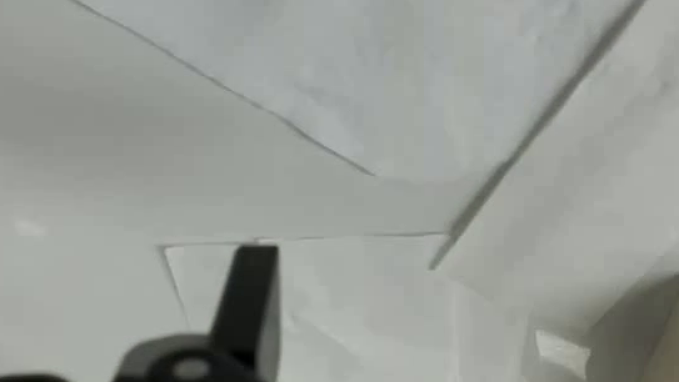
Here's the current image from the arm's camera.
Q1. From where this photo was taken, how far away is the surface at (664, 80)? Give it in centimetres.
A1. It's 33.5 cm away.

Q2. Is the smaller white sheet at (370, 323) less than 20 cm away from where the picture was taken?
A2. No

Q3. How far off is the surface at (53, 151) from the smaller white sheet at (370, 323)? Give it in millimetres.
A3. I get 157 mm.

